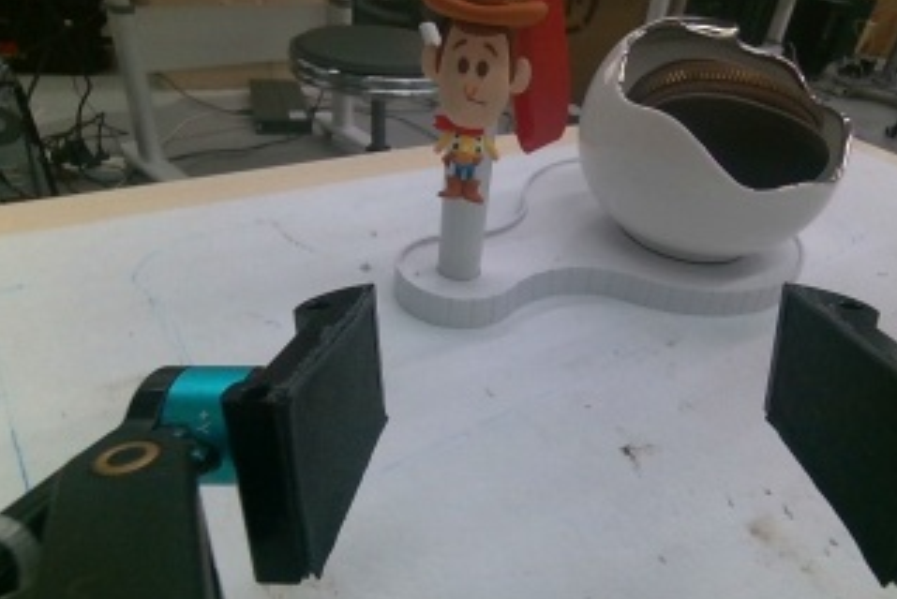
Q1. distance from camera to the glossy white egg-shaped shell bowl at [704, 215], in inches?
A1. Its depth is about 11.1 inches.

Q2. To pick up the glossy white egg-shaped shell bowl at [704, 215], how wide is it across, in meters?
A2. Around 0.124 meters across.

